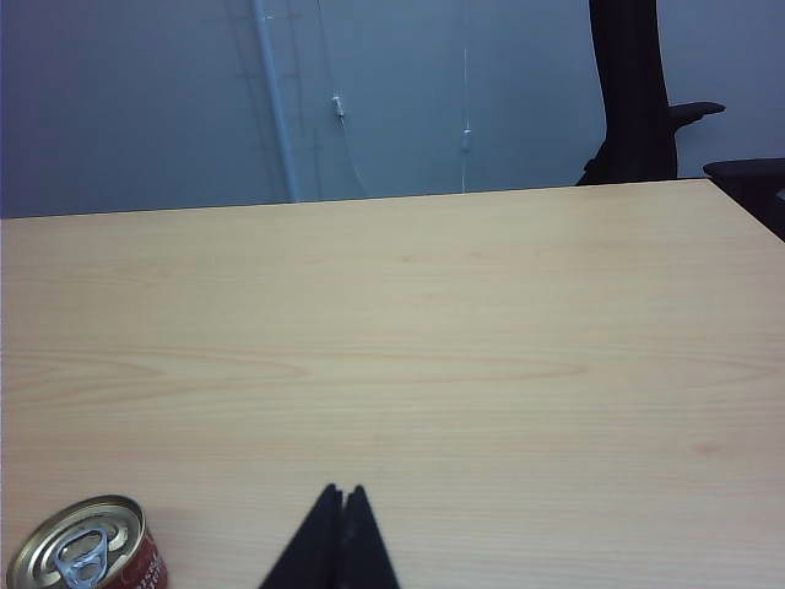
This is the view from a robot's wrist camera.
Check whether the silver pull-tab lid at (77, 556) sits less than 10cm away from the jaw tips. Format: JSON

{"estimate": false}

